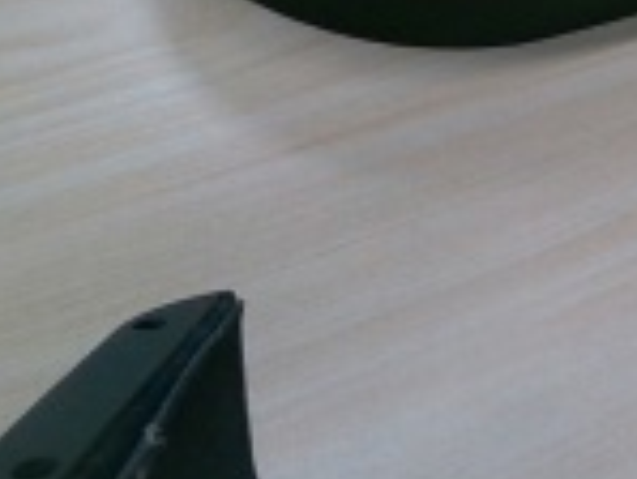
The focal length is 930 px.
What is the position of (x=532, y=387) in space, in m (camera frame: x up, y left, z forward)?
(-0.028, -0.040, 0.170)

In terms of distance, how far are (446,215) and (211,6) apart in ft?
0.264

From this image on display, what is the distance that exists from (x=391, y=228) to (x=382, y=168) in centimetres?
1.7

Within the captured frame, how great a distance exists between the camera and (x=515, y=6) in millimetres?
218

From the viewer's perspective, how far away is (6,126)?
0.205m

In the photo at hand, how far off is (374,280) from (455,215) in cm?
2.4

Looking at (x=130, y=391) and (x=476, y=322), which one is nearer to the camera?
(x=130, y=391)

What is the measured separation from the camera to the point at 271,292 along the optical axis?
182 millimetres

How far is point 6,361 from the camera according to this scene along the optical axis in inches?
6.76

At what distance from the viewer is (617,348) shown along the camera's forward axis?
6.89 inches

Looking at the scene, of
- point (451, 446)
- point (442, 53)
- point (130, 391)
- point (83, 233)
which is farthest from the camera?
point (442, 53)

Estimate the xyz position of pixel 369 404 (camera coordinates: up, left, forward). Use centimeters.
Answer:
(-3.0, -1.0, 16.7)

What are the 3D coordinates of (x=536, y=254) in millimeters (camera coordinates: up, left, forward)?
(-3, -46, 189)

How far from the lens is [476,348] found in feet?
0.573

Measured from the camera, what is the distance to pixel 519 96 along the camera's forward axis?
0.714 ft

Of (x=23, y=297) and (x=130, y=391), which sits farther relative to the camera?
(x=23, y=297)

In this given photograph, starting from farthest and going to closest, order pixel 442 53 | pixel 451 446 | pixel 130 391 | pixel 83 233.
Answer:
pixel 442 53 > pixel 83 233 > pixel 451 446 > pixel 130 391

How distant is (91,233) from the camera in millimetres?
189

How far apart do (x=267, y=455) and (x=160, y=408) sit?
0.082 meters

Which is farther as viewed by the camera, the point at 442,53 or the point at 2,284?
the point at 442,53

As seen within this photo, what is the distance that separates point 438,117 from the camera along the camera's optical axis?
212mm
